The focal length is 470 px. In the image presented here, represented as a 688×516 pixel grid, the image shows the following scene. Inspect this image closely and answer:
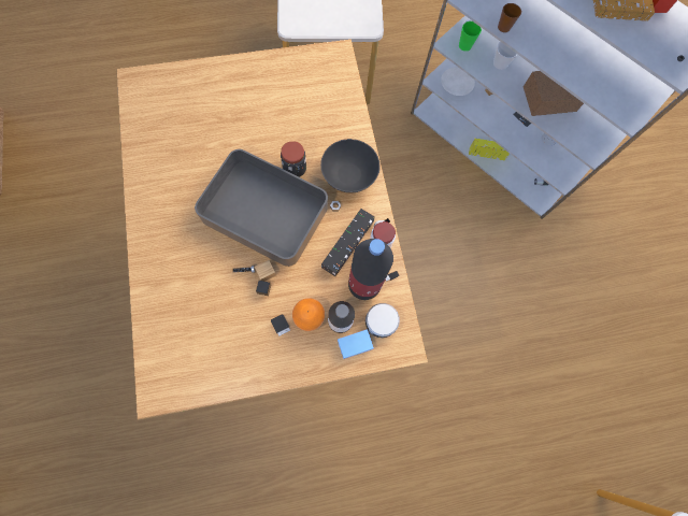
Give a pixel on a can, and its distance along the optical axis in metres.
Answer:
[382,320], 1.177 metres

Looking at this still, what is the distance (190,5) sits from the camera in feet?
8.247

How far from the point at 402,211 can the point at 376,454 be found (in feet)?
3.503

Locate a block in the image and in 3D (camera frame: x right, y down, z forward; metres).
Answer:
[264,271], at (-0.203, 0.035, 1.205)

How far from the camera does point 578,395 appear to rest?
6.509 ft

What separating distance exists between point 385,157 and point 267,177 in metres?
1.088

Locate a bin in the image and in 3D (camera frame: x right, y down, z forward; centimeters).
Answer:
(262,206), at (-22.3, -14.1, 129.0)

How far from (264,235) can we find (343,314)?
13.47 inches

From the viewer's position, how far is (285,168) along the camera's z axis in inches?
50.29

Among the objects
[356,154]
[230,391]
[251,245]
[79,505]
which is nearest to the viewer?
[230,391]

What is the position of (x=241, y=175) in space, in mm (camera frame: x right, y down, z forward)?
(-288, -231, 1316)

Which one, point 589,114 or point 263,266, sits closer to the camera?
point 263,266

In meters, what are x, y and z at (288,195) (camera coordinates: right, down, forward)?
(-0.154, -0.175, 1.304)

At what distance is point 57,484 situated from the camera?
71.19 inches

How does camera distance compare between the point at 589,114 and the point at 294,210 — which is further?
the point at 589,114

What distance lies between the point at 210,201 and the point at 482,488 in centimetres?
152.1

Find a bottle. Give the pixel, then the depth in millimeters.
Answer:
[370,268], 987 millimeters

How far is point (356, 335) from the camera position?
3.844ft

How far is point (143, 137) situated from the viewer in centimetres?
134.4

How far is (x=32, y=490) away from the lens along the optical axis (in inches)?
70.80

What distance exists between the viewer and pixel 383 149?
2.298 meters
